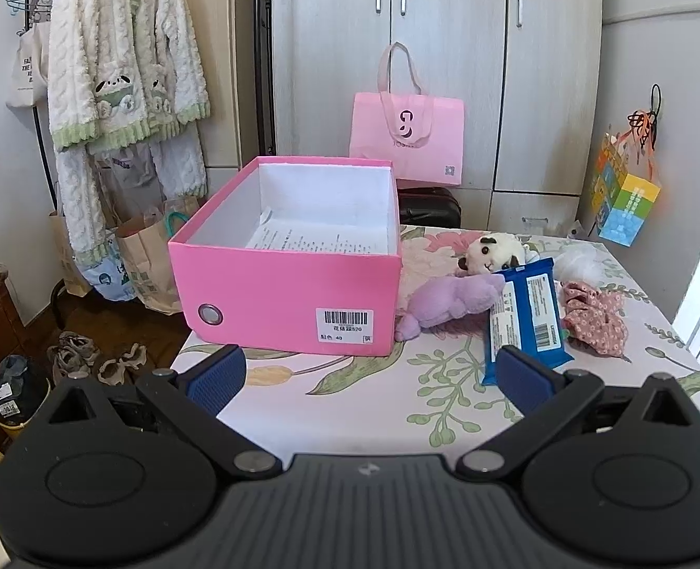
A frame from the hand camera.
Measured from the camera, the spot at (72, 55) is 0.630 metres away.
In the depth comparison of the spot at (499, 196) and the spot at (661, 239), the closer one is the spot at (661, 239).
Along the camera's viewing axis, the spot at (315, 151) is 1.167 metres out.
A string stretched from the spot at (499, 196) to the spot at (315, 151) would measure 0.623 metres.
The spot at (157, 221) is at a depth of 1.157 metres.
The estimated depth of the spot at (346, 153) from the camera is 1.166 metres.
